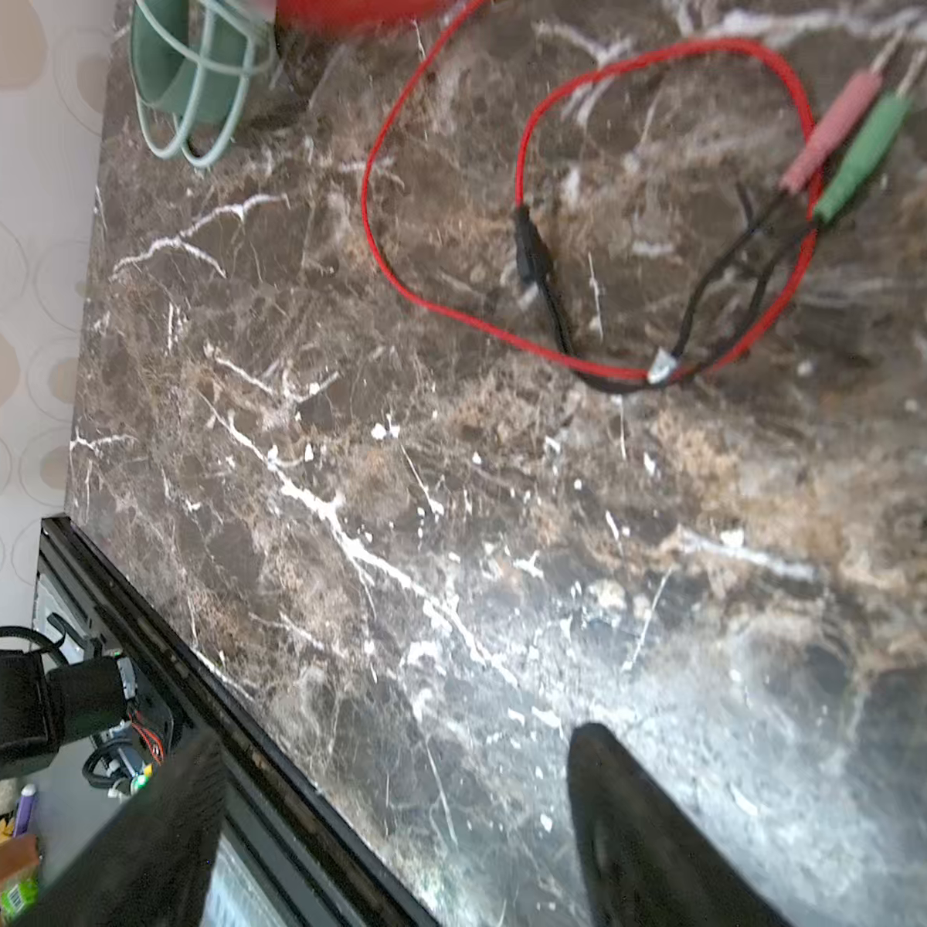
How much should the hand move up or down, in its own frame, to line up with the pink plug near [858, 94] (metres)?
Up: 0.109 metres
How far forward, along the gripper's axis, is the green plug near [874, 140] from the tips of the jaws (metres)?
0.118 metres
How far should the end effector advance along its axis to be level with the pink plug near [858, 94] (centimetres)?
12.6 centimetres
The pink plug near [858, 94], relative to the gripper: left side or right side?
Right
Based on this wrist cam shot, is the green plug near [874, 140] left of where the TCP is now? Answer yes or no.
No
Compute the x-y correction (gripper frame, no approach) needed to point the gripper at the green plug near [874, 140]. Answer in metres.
Right: 0.147 metres, up: 0.097 metres
